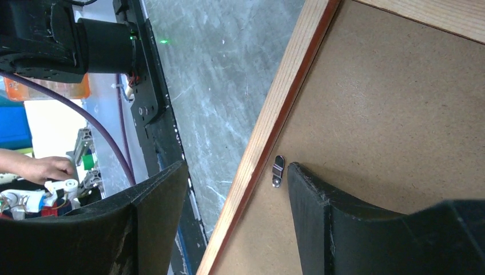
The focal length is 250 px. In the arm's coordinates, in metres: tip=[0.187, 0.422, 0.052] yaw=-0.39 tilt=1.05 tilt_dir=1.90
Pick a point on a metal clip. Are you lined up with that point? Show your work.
Metal clip: pixel (278, 166)
Where the gripper would land if lowered straight down: (265, 160)
Offset right in the image ~ 0.007 m
Offset up in the image ~ -0.002 m
Image right, in the arm's axes = (cos(yaw), sin(yaw)) = (cos(-0.39), sin(-0.39)) = (0.925, -0.380)
Image up, in the arm's axes = (-sin(yaw), cos(yaw)) = (0.380, 0.925)
Move = offset right * image right + offset up * image up = 0.007 * (0.925, -0.380) + (-0.002) * (0.380, 0.925) = (0.006, -0.005) m
New position = tip + move = (0.187, 0.422) + (0.006, -0.005) = (0.193, 0.417) m
Length of the move = sqrt(0.006**2 + (-0.005)**2) = 0.008 m
Lined up (within 0.02 m)? 0.008 < 0.02, so yes
